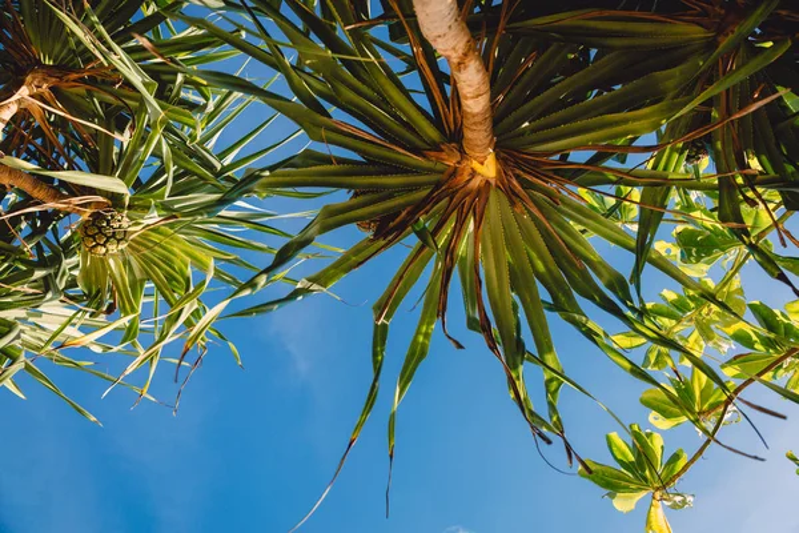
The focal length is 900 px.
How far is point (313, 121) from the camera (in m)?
2.362
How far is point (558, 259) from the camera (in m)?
2.485
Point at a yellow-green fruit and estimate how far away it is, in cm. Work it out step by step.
Pixel: (104, 232)
Opposite edges: (81, 241), (129, 221)
Size in pixels = sqrt((129 - 81)^2 + (241 - 221)^2) = 52 px
Actual size ≈ 17.5 cm
Depth = focal length * actual size / size in pixels = 900 * 17.5 / 52 = 302.9 cm
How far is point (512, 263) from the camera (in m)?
2.509
